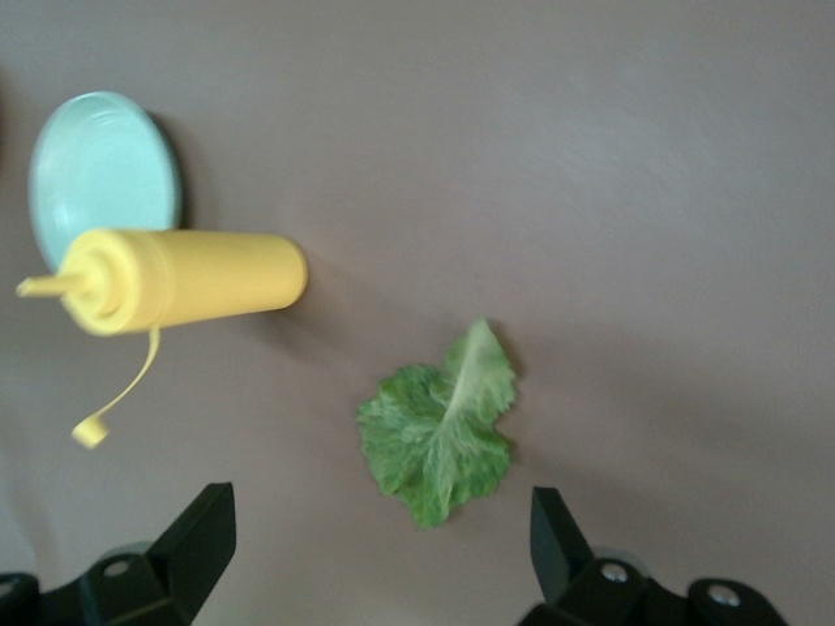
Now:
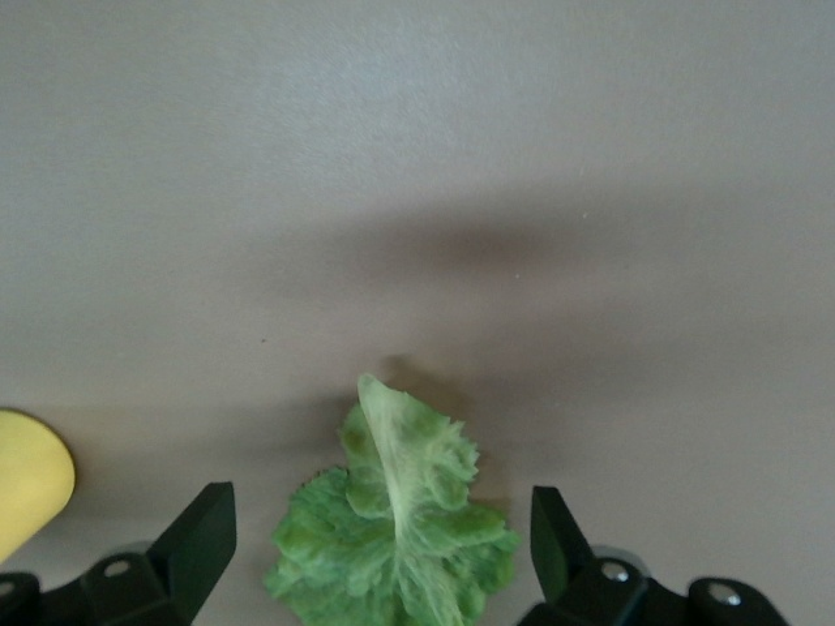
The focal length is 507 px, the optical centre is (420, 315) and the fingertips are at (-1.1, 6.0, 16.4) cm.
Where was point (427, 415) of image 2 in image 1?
[499, 356]
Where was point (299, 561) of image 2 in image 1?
[385, 402]
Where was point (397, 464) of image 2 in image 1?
[468, 373]
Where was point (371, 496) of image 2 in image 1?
[443, 390]
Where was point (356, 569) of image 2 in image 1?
[412, 424]
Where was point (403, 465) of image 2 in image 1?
[471, 376]
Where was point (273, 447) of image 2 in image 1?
[405, 336]
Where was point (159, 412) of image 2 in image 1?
[360, 283]
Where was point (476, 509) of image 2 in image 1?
[495, 435]
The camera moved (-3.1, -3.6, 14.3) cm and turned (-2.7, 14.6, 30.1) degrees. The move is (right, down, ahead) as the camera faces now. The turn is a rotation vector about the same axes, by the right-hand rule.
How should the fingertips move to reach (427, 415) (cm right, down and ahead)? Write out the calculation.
In image 1: (499, 356)
Lens distortion: small
Without the rotation = (499, 356) rotated by (2.7, -14.6, -30.1) degrees = (378, 321)
Shift in y = 321 − 415 = -94 px
Pixels from centre = 321 − 315 = 6 px
Depth = (focal length × move down − pixels from centre × move ahead) / shift = (507 × (-3.6) − 6 × 14.3) / (-94) = (-1825.2 − 85.8) / (-94) = -1911 / (-94) = 20.3 cm
Right of the camera = (x − centre x) × depth / focal length = (427 − 420) × 20.3 / 507 = 0.3 cm
Down from the camera = (y − centre y) × depth / focal length = (415 − 315) × 20.3 / 507 = 4.0 cm
Offset = (right, down, depth) − fingertips = (0.3, 4.0, 20.3) − (-1.1, 6.0, 16.4) = (1.4, -2.0, 3.9) cm
Between the fingers? no
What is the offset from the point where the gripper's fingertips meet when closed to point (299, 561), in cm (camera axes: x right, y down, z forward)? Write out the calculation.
In image 1: (385, 402)
Lens distortion: small
Without the rotation = (385, 402) rotated by (2.7, -14.6, -30.1) degrees = (302, 421)
Shift in y = 421 − 561 = -140 px
Pixels from centre = 421 − 315 = 106 px
Depth = (focal length × move down − pixels from centre × move ahead) / shift = (507 × (-3.6) − 106 × 14.3) / (-140) = (-1825.2 − 1515.8) / (-140) = -3341 / (-140) = 23.9 cm
Right of the camera = (x − centre x) × depth / focal length = (299 − 420) × 23.9 / 507 = -5.7 cm
Down from the camera = (y − centre y) × depth / focal length = (561 − 315) × 23.9 / 507 = 11.6 cm
Offset = (right, down, depth) − fingertips = (-5.7, 11.6, 23.9) − (-1.1, 6.0, 16.4) = (-4.6, 5.6, 7.5) cm
Between the fingers? no
